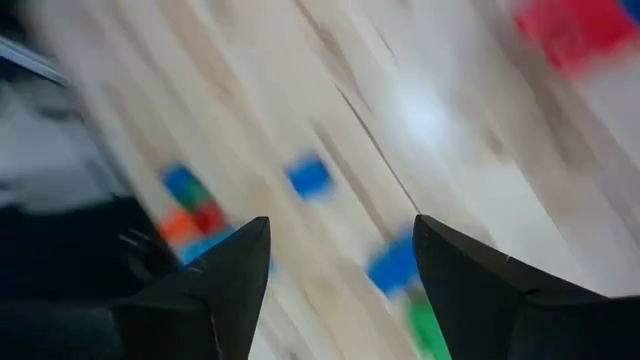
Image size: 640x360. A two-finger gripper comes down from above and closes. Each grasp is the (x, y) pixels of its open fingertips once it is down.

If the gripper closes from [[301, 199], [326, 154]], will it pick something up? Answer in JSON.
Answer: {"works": true}

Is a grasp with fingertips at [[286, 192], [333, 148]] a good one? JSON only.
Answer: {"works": true}

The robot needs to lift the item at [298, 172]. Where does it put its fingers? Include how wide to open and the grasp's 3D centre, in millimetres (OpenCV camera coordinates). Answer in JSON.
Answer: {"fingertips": [[298, 152], [327, 200]], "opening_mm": 56, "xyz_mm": [-6, -1, 326]}

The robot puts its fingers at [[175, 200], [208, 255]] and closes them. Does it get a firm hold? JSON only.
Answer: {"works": true}

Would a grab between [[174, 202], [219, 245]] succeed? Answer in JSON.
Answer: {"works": true}

